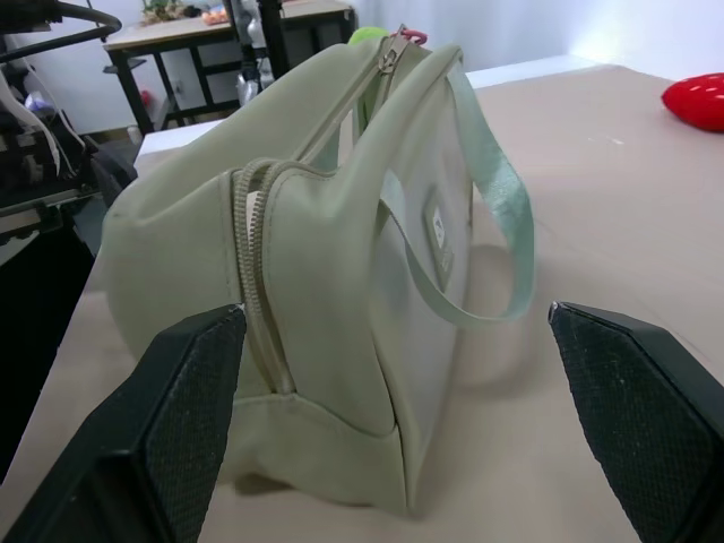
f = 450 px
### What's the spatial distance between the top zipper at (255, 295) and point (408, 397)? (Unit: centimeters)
~6.8 cm

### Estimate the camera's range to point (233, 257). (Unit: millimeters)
Looks like 147 mm.

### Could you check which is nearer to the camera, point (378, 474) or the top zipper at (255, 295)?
The top zipper at (255, 295).

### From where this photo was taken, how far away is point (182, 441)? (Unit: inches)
It's 2.6 in away.

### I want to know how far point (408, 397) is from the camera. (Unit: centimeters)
16.4 cm, roughly.

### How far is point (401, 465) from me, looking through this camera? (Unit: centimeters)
Estimated at 16.7 cm.

